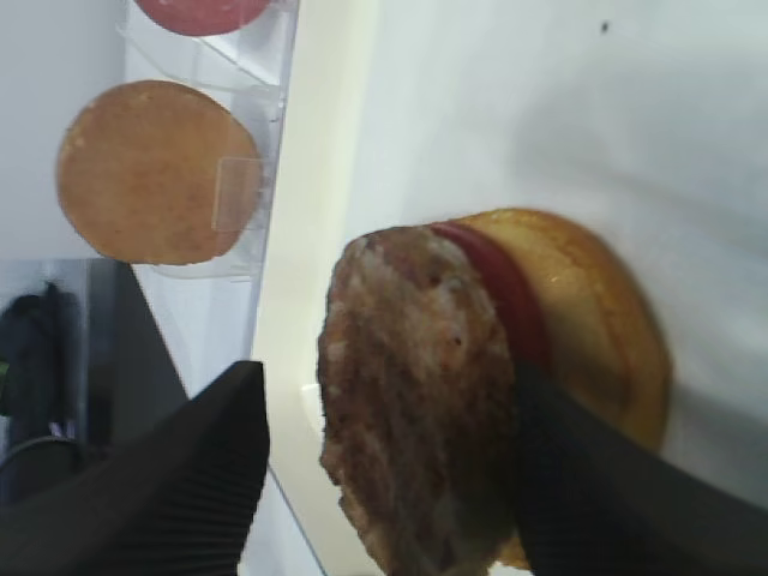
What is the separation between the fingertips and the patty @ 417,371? approximately 0.8 centimetres
